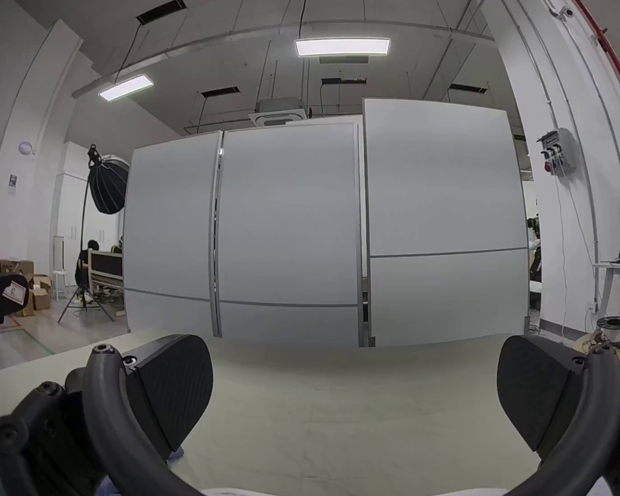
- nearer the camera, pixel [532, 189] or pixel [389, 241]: Pixel [389, 241].
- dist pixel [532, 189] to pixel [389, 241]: 21.1 feet.
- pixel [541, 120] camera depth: 5.0 feet.
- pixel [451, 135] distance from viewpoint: 4.8 feet.
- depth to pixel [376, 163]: 5.1 feet.
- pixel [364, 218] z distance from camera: 5.2 feet.
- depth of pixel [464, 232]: 4.7 feet.
